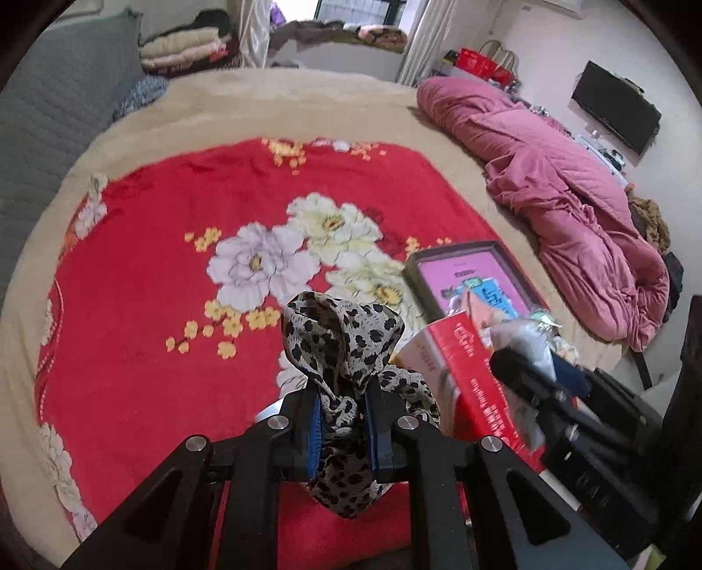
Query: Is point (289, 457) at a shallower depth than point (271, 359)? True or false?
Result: True.
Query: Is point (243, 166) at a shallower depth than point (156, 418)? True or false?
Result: False.
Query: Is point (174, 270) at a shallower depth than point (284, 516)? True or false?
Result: False.
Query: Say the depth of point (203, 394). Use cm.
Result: 26.0 centimetres.
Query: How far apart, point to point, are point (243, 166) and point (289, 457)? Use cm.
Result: 54.3 centimetres.
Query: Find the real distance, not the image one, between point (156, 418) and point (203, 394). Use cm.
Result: 6.8 centimetres.
